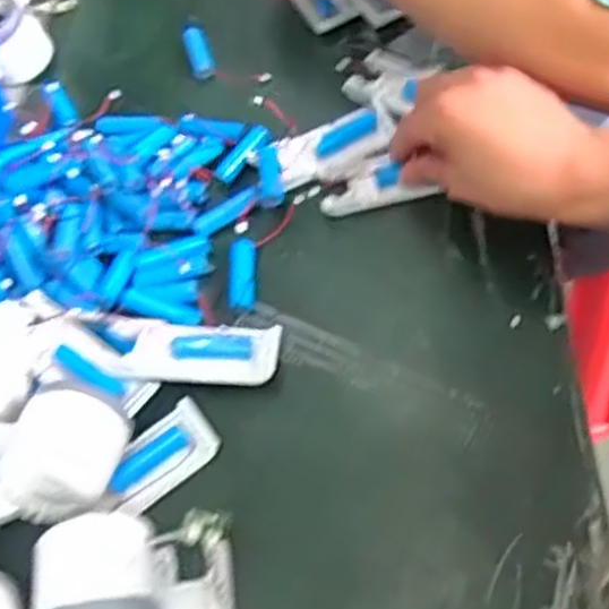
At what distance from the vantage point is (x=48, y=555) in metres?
0.405

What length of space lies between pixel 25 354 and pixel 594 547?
0.343 metres

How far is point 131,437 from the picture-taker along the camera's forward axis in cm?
48.0

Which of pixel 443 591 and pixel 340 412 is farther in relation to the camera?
pixel 340 412

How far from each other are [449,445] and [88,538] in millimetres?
195

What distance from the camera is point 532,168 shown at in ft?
1.381

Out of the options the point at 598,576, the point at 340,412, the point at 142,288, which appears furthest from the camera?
the point at 142,288

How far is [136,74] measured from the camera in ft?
2.191

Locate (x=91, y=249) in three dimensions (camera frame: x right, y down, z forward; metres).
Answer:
(-0.145, -0.038, 0.547)

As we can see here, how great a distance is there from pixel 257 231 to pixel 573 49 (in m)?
0.237

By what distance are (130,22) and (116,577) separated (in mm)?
505

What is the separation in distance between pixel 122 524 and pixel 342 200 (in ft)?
0.815

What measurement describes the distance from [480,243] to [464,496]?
168mm

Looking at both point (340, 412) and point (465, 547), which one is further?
point (340, 412)

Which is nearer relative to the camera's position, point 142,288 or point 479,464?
point 479,464

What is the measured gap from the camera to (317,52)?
0.642 meters

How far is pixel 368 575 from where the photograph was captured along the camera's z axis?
414mm

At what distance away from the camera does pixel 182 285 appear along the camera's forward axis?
526 millimetres

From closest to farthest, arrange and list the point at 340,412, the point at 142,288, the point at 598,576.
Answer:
the point at 598,576, the point at 340,412, the point at 142,288

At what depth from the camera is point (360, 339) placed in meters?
0.492

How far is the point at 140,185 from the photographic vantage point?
0.562m

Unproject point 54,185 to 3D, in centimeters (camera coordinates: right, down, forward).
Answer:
(-17.3, -8.3, 55.6)

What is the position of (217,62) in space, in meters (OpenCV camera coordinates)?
(-0.070, -0.196, 0.638)
